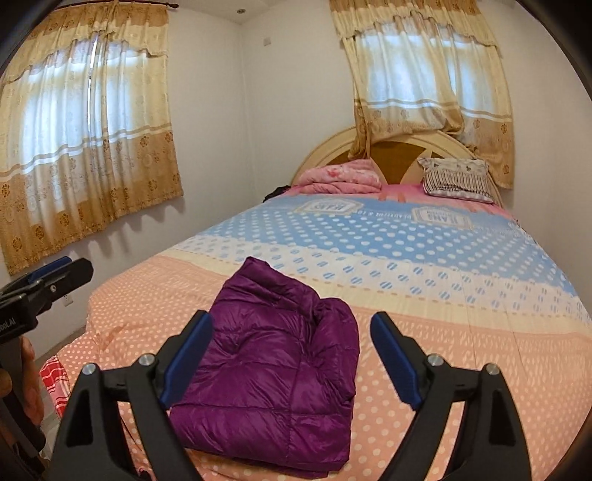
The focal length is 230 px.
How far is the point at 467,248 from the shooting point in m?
0.60

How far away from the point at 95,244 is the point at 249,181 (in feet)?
5.53

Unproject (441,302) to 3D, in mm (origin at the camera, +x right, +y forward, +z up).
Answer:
(329, 405, -107)

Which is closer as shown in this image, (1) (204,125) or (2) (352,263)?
(2) (352,263)

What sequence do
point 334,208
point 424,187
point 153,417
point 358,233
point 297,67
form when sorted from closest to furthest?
point 153,417, point 358,233, point 334,208, point 424,187, point 297,67

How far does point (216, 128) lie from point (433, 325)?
2.20 metres

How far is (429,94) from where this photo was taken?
1166 millimetres

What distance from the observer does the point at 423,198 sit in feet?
4.01

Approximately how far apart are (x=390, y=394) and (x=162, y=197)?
179.4 cm

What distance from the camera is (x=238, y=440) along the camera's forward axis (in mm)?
166

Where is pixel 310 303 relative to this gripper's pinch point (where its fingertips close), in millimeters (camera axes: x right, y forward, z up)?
(31, 214, -41)

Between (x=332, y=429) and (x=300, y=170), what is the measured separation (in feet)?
6.95

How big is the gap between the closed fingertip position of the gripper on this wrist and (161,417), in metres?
0.09

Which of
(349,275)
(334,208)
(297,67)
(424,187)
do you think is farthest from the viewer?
(297,67)

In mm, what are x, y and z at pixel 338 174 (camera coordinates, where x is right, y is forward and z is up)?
(333, 1443, 526)

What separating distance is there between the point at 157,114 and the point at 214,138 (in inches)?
25.98

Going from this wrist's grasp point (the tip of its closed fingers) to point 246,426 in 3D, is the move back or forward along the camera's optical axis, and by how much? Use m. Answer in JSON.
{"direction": "forward", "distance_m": 0.048}

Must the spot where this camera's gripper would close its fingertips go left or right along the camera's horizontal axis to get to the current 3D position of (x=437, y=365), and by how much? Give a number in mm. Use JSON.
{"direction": "right", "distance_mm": 58}

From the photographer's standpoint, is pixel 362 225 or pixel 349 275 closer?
pixel 349 275

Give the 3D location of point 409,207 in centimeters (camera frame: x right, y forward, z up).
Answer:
(63.4, 106.7, 24.2)

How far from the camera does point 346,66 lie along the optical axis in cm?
143.2

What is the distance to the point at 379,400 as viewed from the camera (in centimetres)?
24.7

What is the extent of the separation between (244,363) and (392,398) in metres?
0.21

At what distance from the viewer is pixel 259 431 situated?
6.82 inches

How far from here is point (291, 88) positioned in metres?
1.77

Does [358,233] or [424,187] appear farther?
[424,187]

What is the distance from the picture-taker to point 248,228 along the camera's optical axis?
3.153ft
